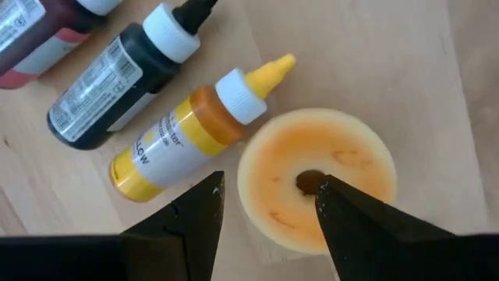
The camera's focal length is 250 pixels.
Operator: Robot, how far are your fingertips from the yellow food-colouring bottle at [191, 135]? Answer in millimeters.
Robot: roughly 49 mm
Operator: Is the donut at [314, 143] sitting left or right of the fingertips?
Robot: Right!
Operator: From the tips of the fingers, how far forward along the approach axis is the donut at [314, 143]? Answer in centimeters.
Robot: Estimated 1.9 cm.
